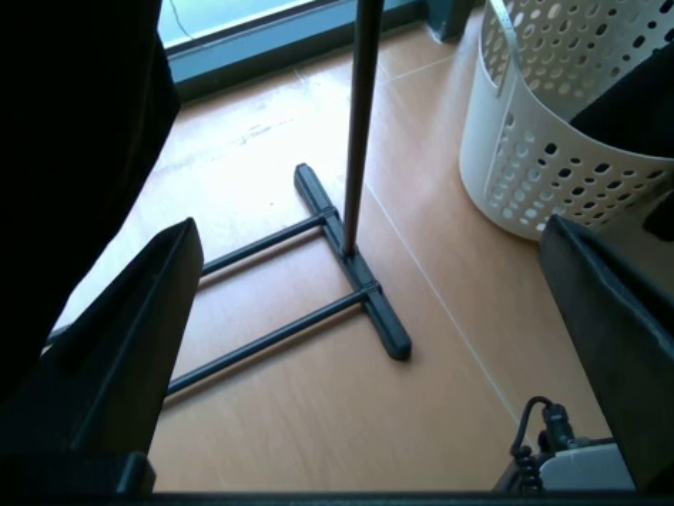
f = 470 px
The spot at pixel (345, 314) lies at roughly 81.4 centimeters from the camera.
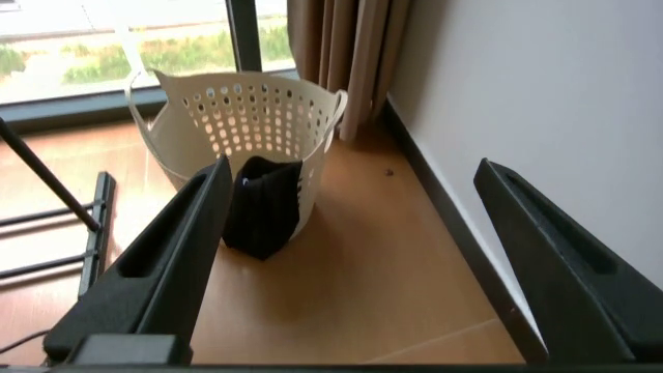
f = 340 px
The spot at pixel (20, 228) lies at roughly 82.8 centimeters from the camera.
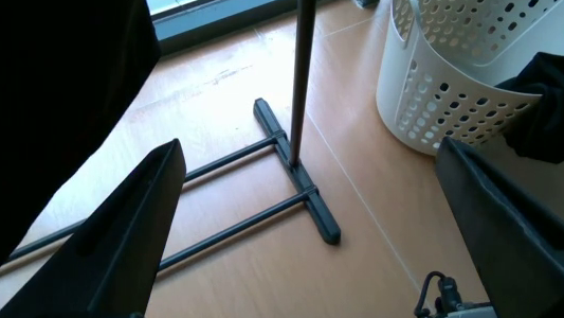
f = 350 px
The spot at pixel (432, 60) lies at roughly 60.1 centimeters from the camera.
